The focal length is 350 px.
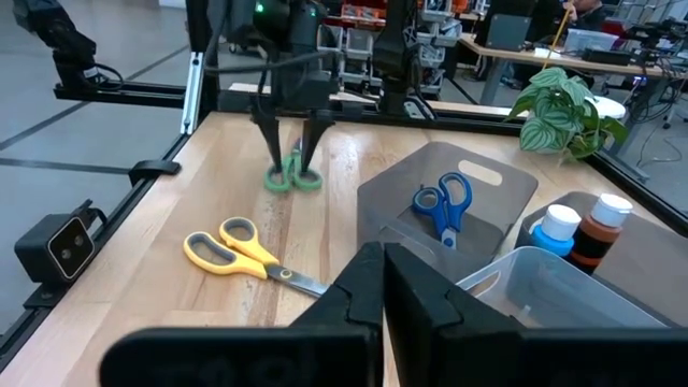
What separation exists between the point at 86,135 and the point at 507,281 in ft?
9.10

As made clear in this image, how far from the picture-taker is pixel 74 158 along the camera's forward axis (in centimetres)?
205.9

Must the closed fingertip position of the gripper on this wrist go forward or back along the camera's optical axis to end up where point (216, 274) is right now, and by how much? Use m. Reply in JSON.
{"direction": "forward", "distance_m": 0.228}

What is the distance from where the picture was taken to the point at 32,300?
29.1cm

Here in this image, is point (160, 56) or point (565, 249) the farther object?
point (160, 56)

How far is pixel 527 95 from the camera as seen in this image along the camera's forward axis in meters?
0.62

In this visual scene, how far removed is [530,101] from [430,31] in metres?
1.68

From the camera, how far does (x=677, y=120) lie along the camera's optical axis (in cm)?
366.9

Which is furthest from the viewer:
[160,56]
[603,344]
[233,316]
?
[160,56]

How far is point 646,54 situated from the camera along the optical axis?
2196 millimetres

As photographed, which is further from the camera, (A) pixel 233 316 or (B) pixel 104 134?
(B) pixel 104 134

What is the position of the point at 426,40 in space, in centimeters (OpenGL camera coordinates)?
(50.0, 93.9, -208.8)

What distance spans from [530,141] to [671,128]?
4.21m

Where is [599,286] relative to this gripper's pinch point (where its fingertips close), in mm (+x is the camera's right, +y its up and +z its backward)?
(189, -53, -158)

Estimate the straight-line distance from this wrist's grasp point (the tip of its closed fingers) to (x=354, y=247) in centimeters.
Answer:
28.5

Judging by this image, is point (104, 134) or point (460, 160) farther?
point (104, 134)

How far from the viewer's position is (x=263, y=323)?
29.9cm

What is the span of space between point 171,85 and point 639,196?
2.795 ft

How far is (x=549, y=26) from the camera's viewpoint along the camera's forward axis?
89.99 inches

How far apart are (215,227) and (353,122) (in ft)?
1.27

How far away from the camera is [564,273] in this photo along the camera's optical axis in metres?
0.29

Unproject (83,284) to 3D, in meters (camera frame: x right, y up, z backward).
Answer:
(-0.238, -0.082, -0.312)

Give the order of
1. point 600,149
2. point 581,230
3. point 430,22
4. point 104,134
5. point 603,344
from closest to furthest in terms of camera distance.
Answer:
point 603,344 < point 581,230 < point 600,149 < point 430,22 < point 104,134

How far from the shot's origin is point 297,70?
0.38m

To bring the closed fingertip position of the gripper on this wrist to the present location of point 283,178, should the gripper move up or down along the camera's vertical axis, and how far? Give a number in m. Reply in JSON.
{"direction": "up", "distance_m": 0.040}

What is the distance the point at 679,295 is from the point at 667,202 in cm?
20.4

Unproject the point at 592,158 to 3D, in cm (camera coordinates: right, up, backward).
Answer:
(45.8, 6.7, -62.9)
